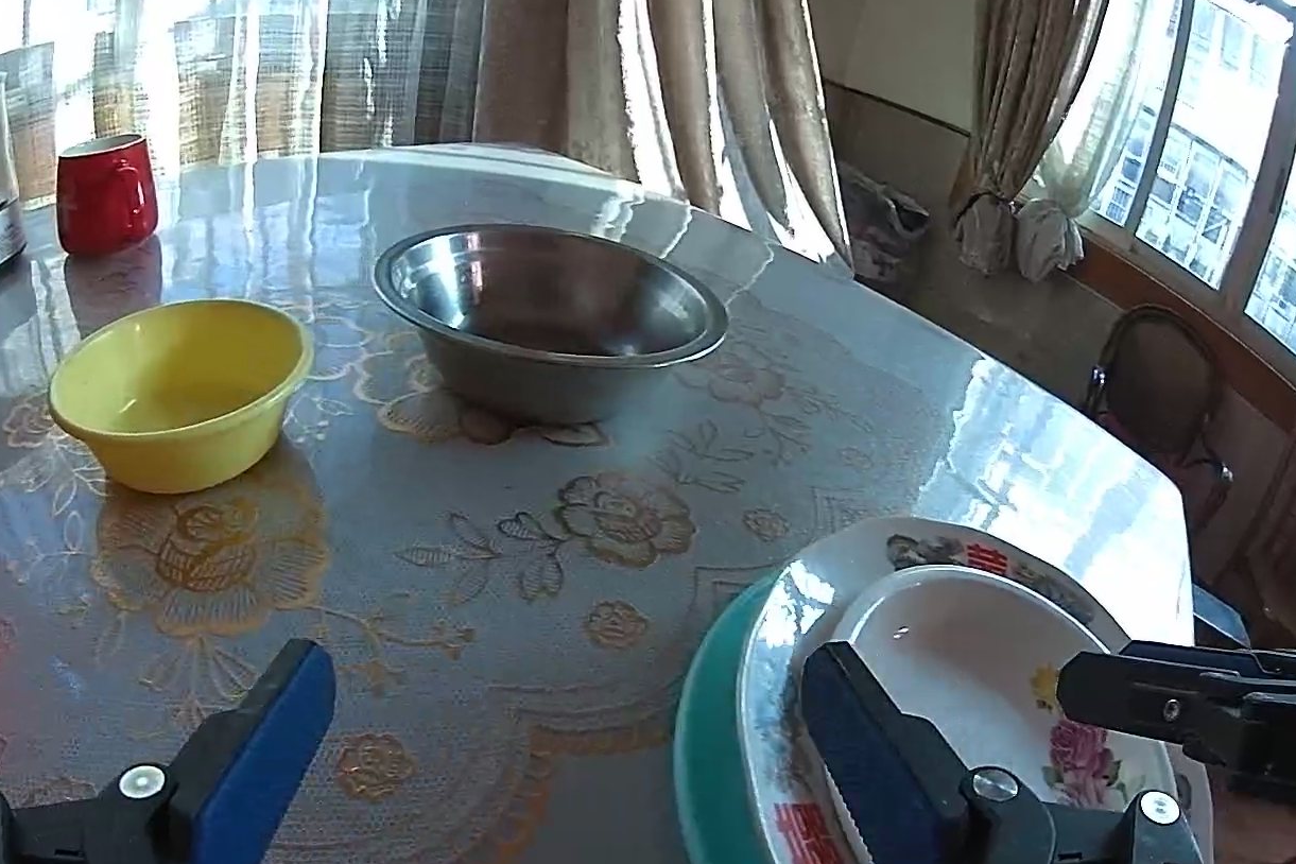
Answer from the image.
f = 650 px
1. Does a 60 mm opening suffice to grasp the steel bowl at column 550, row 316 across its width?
Nope
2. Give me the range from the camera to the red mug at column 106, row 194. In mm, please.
Around 367 mm
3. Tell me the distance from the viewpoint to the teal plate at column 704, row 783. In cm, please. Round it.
Around 15 cm
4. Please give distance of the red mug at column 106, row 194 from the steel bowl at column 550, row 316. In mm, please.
Around 356 mm
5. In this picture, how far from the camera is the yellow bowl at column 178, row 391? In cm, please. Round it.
Around 27 cm
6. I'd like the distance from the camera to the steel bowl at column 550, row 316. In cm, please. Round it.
Around 35 cm
